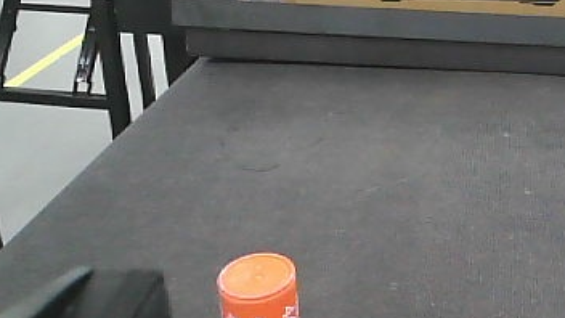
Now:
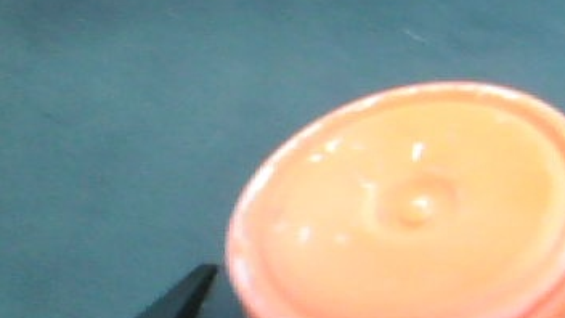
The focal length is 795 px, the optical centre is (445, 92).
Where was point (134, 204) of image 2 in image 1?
[307, 220]
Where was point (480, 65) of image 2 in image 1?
[556, 155]
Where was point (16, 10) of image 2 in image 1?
[214, 106]
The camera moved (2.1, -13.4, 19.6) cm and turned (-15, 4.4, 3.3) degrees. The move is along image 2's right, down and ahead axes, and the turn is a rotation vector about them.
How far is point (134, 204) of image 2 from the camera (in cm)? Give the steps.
Same point in image 1: (307, 220)
Lens distortion: small
With the camera's turn undone = (307, 220) rotated by (15, -4.4, -3.3) degrees = (246, 20)
Disparity in y = 20 - 204 = -184 px
Pixels from centre = 20 - 92 = -72 px
Depth = (focal length × move down - pixels from centre × move ahead) / disparity = (795 × (-13.4) - (-72) × 19.6) / (-184) = (-10653 - (-1411.2)) / (-184) = -9241.8 / (-184) = 50.2 cm
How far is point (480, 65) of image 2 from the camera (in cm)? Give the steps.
Same point in image 1: (556, 155)
Lens distortion: small
With the camera's turn undone = (556, 155) rotated by (15, -4.4, -3.3) degrees = (493, -59)
Disparity in y = -59 - 65 = -124 px
Pixels from centre = -59 - 92 = -151 px
Depth = (focal length × move down - pixels from centre × move ahead) / disparity = (795 × (-13.4) - (-151) × 19.6) / (-124) = (-10653 - (-2959.6)) / (-124) = -7693.4 / (-124) = 62.0 cm
